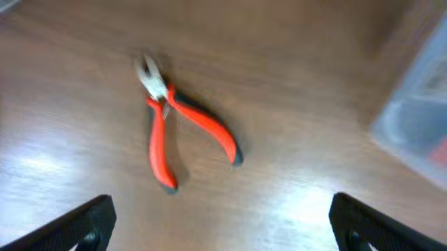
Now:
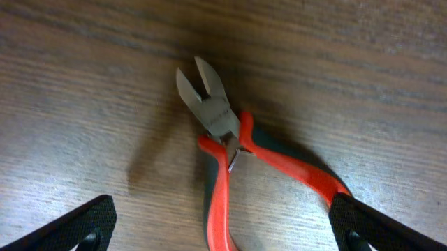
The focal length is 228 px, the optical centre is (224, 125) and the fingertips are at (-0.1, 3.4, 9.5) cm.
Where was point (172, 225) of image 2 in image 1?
[131, 155]
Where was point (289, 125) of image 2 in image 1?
[200, 96]
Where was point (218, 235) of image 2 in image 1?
[157, 157]
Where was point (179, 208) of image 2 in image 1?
[135, 143]
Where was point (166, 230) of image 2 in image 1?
[128, 157]
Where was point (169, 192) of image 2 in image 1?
[130, 133]
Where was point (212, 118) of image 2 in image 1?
[153, 88]
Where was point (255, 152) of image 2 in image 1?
[177, 108]
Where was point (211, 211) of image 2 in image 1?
[152, 141]
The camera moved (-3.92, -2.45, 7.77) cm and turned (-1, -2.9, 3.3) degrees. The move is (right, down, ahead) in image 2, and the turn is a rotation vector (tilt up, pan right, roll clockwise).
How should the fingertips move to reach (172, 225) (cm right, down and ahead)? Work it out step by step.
Same point in image 1: (131, 155)
Lens distortion: small
With the camera's turn undone = (131, 155) rotated by (1, 2.9, -3.3) degrees = (146, 155)
Parallax in y = 155 - 225 = -70 px
Pixels from centre = 155 - 125 = 30 px
Depth = (focal length × move down - pixels from centre × move ahead) / parallax = (228 × (-2.45) - 30 × 7.77) / (-70) = (-558.6 - 233.1) / (-70) = -791.7 / (-70) = 11.3 cm
Right of the camera = (x - centre x) × depth / focal length = (172 - 224) × 11.3 / 228 = -2.6 cm
Down from the camera = (y - centre y) × depth / focal length = (225 - 125) × 11.3 / 228 = 5.0 cm
From the fingertips = (right, down, depth) - fingertips = (-2.6, 5.0, 11.3) - (-0.1, 3.4, 9.5) = (-2.5, 1.6, 1.8) cm
Between the fingers? no
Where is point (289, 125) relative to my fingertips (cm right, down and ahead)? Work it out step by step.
Same point in image 1: (200, 96)
Lens distortion: small
With the camera's turn undone = (200, 96) rotated by (1, 2.9, -3.3) degrees = (210, 93)
Parallax in x = 210 - 289 = -79 px
Pixels from centre = 210 - 224 = -14 px
Depth = (focal length × move right - pixels from centre × move ahead) / parallax = (228 × (-3.92) - (-14) × 7.77) / (-79) = (-893.76 - (-108.78)) / (-79) = -784.98 / (-79) = 9.9 cm
Right of the camera = (x - centre x) × depth / focal length = (289 - 224) × 9.9 / 228 = 2.8 cm
Down from the camera = (y - centre y) × depth / focal length = (125 - 125) × 9.9 / 228 = 0.0 cm
From the fingertips = (right, down, depth) - fingertips = (2.8, 0.0, 9.9) - (-0.1, 3.4, 9.5) = (2.9, -3.4, 0.4) cm
Between the fingers? no
